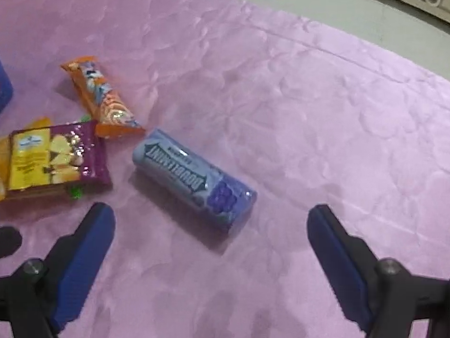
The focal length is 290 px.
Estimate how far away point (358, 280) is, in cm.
6.7
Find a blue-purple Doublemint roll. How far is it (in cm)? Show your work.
Location: (194, 181)
Endpoints: (180, 200), (208, 160)
Apparent span = √((208 − 180)² + (200 − 160)²) = 49 px
Actual span ≈ 2.9 cm
Depth = focal length × actual span / apparent span = 290 × 2.9 / 49 = 17.2 cm
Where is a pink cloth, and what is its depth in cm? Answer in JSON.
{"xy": [351, 114], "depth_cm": 21.3}
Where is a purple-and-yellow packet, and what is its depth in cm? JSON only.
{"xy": [53, 159], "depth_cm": 17.5}
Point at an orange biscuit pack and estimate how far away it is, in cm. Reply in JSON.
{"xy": [101, 97], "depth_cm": 20.5}
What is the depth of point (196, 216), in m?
0.175
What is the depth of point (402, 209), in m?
0.164
